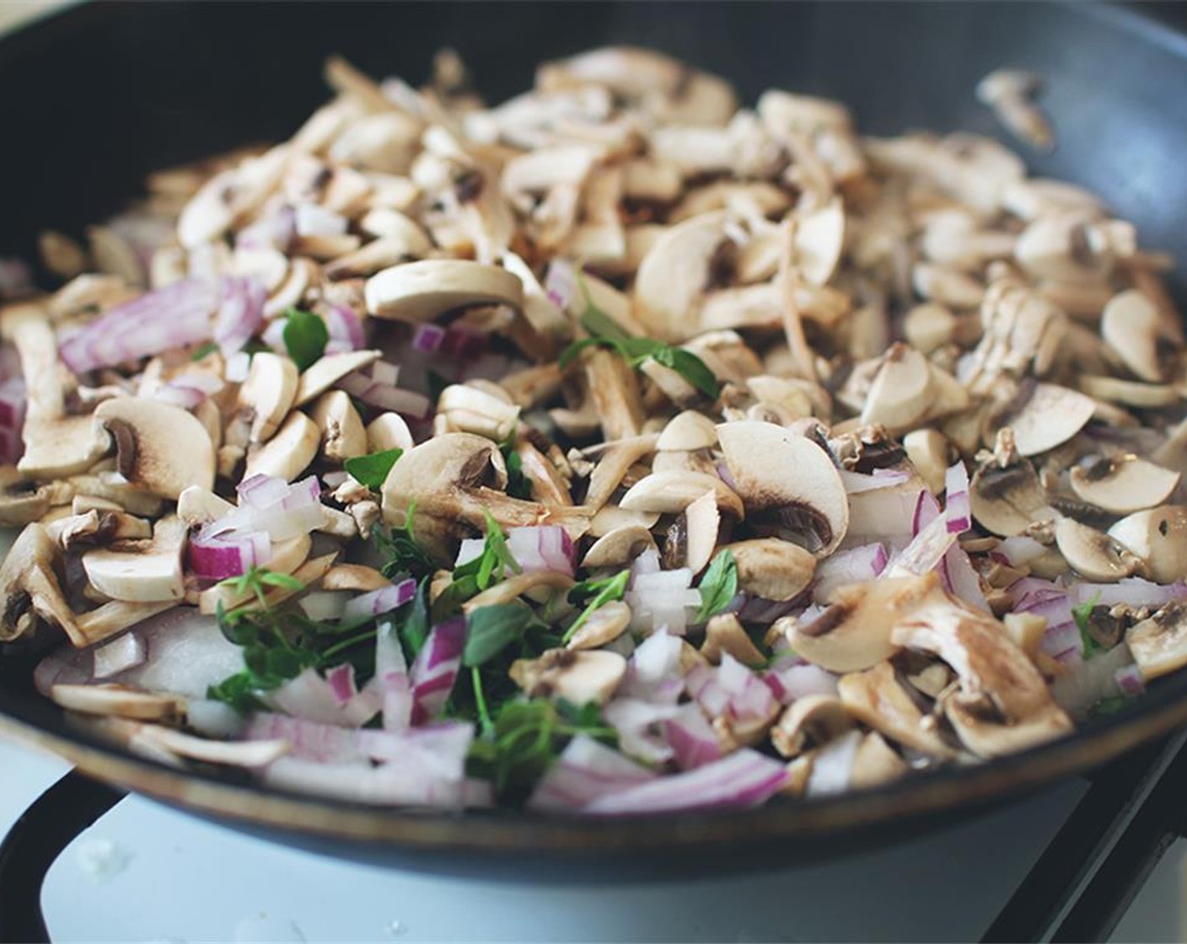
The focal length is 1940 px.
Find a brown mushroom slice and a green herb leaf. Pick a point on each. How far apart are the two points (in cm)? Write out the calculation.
Brown mushroom slice: at (465, 487), depth ≈ 39.3 cm
Green herb leaf: at (495, 630), depth ≈ 36.3 cm
Gap in the image plane ≈ 2.8 cm
Depth gap = 39.3 − 36.3 = 3.0 cm
Distance = √(gap in the image plane² + depth gap²) = √(2.8² + 3.0²) = 4.1 cm
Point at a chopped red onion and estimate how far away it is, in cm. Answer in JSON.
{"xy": [700, 786], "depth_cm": 34.4}
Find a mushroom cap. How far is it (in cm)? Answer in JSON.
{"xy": [439, 289], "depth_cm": 41.9}
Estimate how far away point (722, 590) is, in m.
0.378
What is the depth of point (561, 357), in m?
0.437
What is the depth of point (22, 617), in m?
0.387
